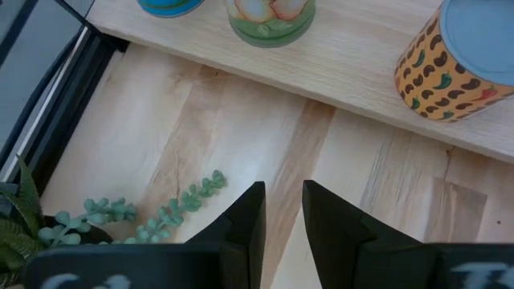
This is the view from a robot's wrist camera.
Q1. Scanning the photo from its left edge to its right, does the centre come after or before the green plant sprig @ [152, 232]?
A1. After

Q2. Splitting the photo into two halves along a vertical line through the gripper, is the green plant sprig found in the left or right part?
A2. Left

